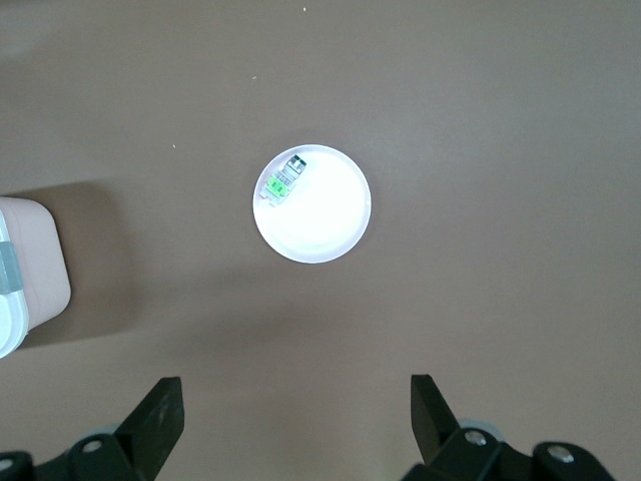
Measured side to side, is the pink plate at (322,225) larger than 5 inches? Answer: yes
